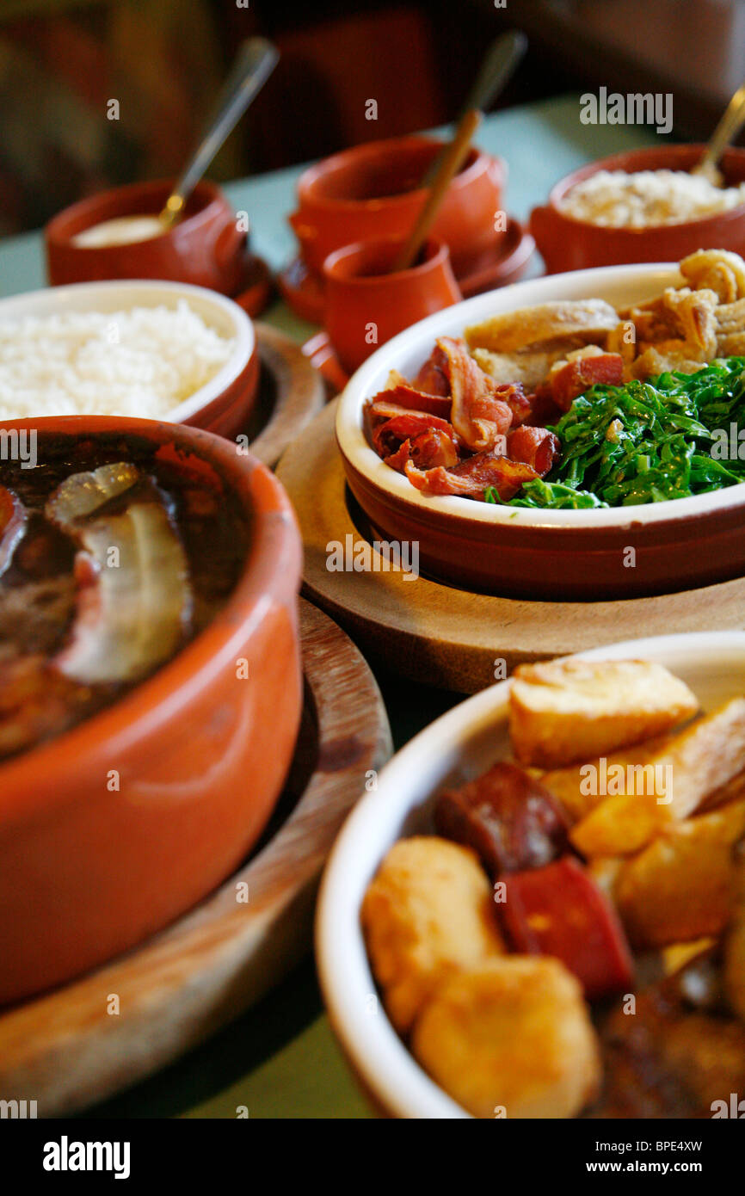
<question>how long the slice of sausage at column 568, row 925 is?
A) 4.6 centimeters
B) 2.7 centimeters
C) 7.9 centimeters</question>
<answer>A</answer>
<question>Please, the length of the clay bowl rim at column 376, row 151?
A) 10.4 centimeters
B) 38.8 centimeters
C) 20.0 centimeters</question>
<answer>A</answer>
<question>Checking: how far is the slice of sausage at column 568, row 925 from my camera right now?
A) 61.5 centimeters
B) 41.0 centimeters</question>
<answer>B</answer>
